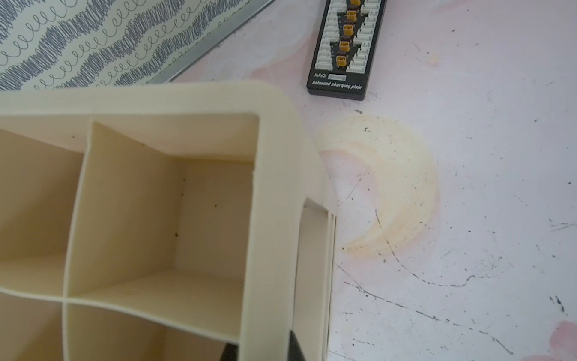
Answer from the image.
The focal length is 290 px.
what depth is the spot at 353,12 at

0.348 m

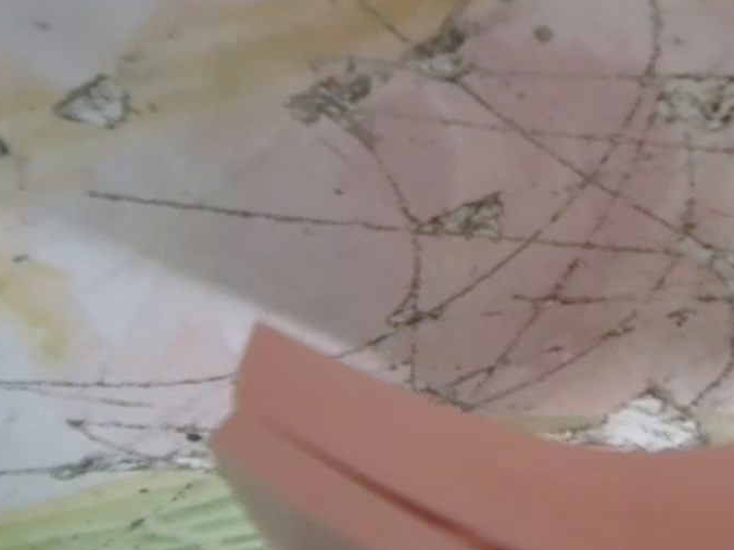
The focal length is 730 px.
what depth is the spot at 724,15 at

0.086 m

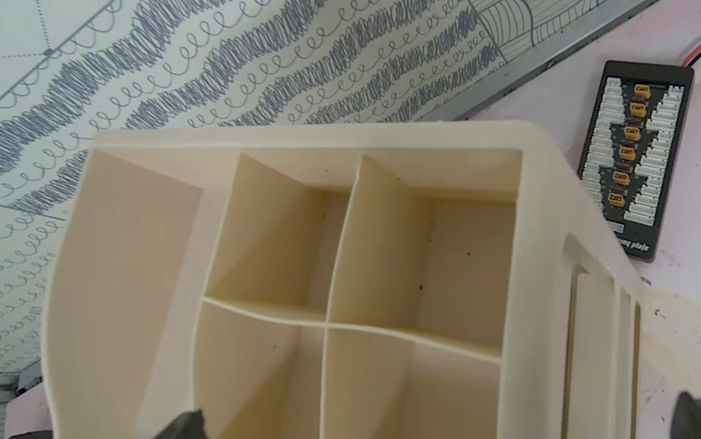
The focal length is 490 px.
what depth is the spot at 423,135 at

0.133 m

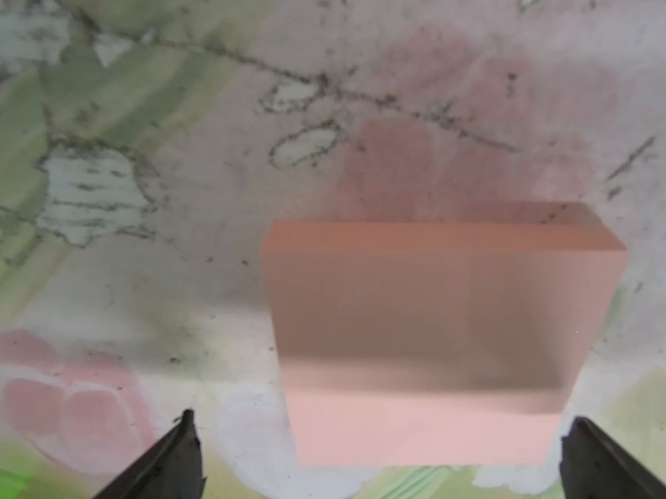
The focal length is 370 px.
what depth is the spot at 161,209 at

0.088 m

